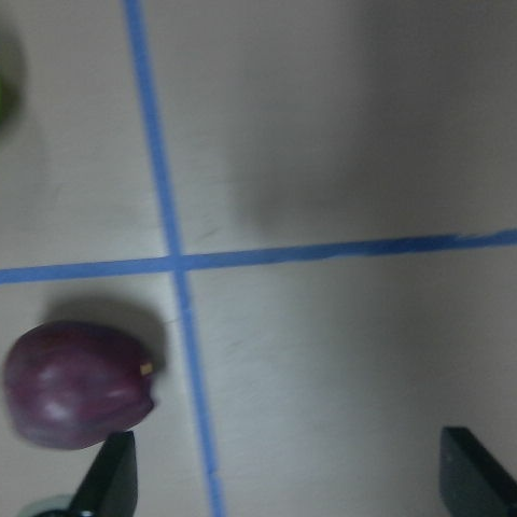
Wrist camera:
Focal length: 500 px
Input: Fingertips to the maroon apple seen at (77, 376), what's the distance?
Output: 15.9 cm
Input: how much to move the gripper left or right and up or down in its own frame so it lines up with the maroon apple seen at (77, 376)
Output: left by 10.8 cm; down by 2.0 cm
